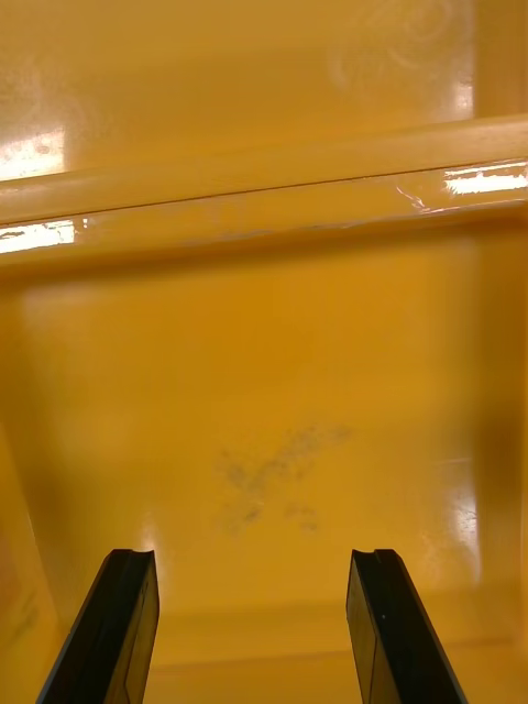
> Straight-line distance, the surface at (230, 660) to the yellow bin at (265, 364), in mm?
Best guess: 206 mm.
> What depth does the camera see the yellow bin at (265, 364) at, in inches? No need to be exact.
That's 9 in.
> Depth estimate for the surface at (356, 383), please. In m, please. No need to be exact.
0.24 m, roughly.
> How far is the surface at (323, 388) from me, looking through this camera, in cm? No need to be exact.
24 cm from the camera.
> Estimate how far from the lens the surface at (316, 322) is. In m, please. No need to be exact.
Its depth is about 0.24 m.
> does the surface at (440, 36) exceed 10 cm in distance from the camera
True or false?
True.
